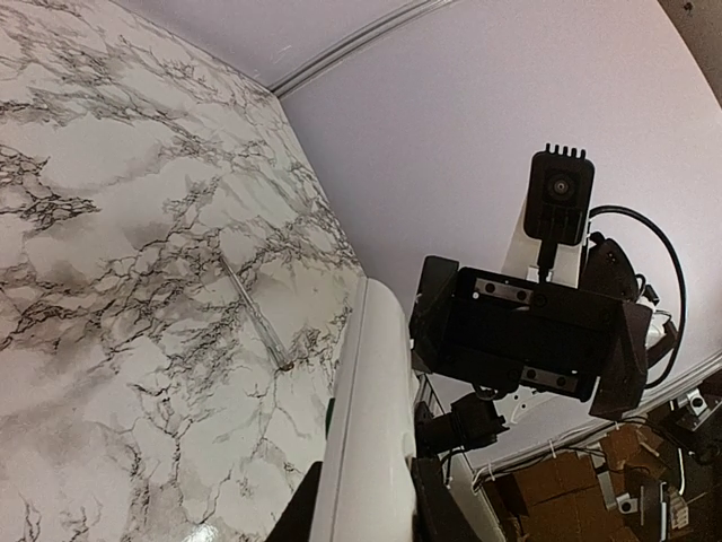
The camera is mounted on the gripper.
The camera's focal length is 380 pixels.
- depth of the surface at (141, 517): 16.2 cm
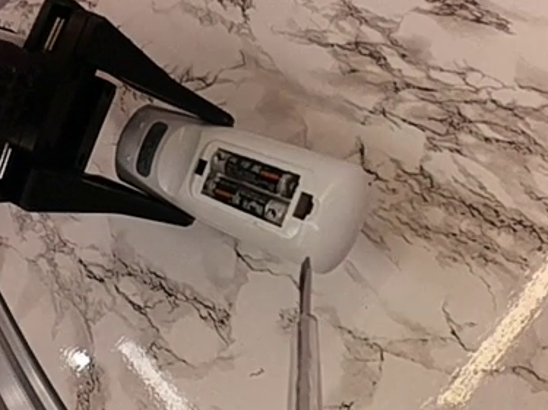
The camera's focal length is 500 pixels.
- depth of the surface at (531, 292): 23.4 cm
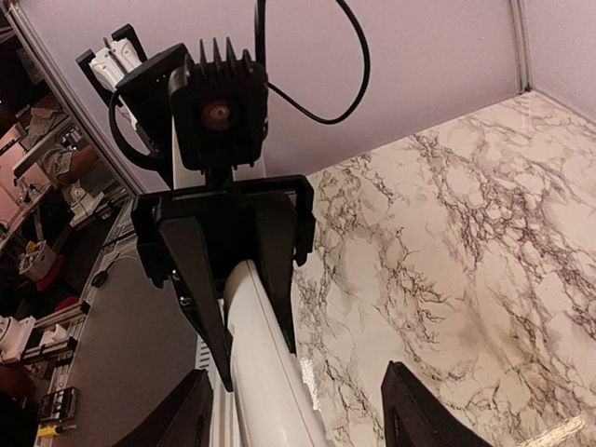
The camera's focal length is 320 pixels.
- depth of the surface at (377, 398): 30.8 cm
